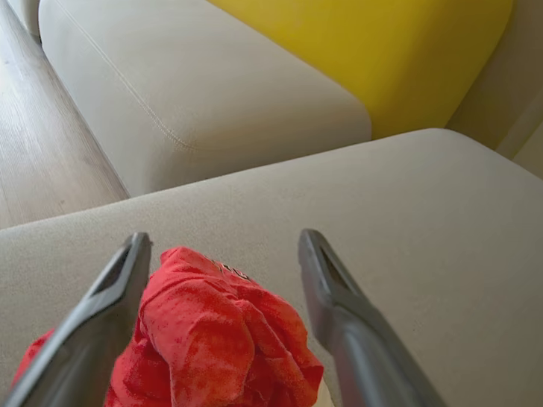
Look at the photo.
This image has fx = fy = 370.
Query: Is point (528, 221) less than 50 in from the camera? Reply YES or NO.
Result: YES.
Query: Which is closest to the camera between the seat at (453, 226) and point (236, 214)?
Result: Point (236, 214).
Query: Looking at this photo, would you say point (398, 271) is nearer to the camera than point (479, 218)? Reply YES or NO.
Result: YES.
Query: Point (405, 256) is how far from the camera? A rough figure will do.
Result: 20 in.
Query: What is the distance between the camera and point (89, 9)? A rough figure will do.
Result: 39 in.
